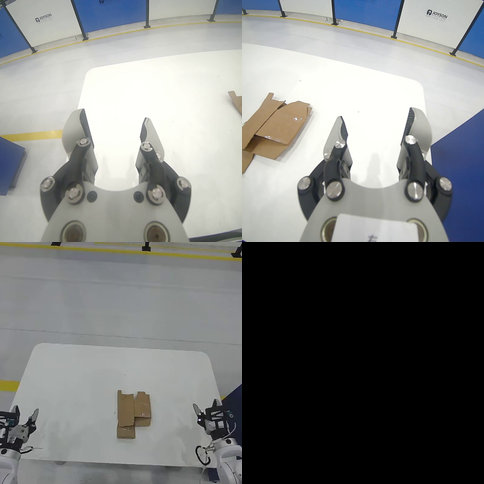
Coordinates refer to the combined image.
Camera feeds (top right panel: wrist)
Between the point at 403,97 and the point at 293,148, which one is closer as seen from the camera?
the point at 293,148

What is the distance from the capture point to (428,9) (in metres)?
1.77

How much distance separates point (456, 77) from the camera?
177.5 cm

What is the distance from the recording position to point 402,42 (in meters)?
2.34

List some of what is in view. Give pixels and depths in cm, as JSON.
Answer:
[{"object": "flattened brown cardboard carton", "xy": [269, 128], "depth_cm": 28.2}, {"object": "white table", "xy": [361, 87], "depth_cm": 41.8}, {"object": "blue cabinet", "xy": [473, 149], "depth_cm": 24.4}]

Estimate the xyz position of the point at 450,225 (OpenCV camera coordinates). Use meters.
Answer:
(0.190, 0.228, 0.213)

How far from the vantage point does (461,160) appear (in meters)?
0.26

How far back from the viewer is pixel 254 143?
0.896 ft

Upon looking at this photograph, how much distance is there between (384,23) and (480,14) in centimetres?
182.9

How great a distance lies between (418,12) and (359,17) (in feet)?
4.20

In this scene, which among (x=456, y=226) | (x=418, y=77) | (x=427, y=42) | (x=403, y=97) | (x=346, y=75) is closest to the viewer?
(x=456, y=226)

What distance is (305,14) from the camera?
8.699ft

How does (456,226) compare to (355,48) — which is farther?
(355,48)

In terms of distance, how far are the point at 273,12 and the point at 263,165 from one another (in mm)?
4653

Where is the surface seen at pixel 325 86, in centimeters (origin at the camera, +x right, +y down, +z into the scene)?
(-13.3, -12.4, 40.4)

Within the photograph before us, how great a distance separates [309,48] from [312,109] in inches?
81.79

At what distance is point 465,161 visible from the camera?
0.819 feet

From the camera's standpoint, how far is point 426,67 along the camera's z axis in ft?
5.97
